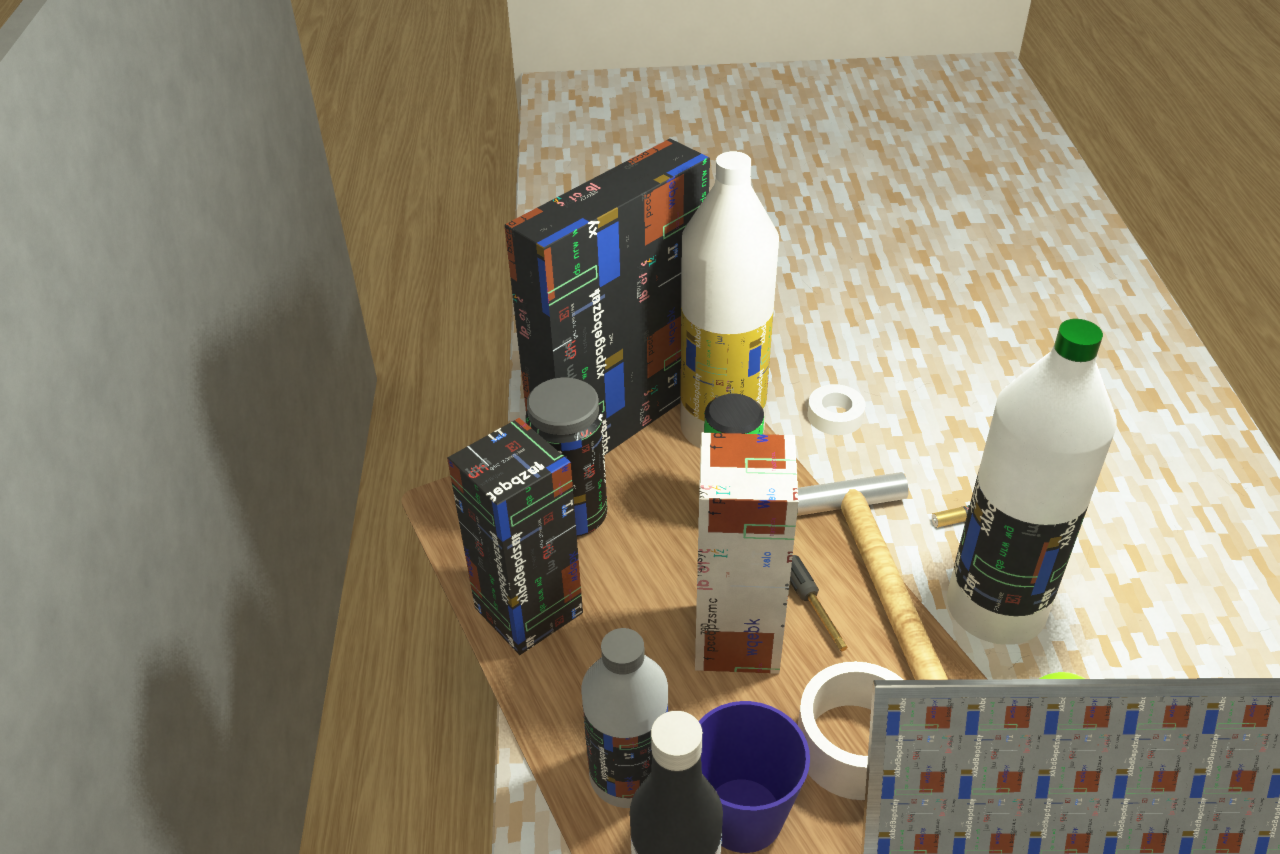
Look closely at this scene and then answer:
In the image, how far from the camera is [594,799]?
2.966ft

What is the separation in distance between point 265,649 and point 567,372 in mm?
633

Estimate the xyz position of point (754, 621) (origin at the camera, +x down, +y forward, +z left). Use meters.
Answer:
(0.157, 0.938, -0.093)

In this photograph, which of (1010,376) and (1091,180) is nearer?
(1010,376)

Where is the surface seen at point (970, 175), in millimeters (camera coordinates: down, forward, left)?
(-339, 1565, -446)

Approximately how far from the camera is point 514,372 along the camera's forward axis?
4.211 ft

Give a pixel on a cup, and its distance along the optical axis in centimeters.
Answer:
(753, 770), 90.2 centimeters

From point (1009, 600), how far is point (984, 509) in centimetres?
9.2

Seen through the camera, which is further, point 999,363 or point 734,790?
point 999,363

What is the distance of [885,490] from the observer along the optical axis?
1.11 m

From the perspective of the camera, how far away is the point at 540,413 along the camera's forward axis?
3.307ft

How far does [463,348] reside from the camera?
230.4 centimetres

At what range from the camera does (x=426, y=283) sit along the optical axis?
8.089 feet

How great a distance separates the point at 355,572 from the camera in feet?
6.20

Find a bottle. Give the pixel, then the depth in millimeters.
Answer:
[676, 794], 701 millimeters

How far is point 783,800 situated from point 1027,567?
28.9cm

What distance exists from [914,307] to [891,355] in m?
0.10

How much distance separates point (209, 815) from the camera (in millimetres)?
1215

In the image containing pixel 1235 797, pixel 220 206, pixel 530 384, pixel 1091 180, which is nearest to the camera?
pixel 1235 797
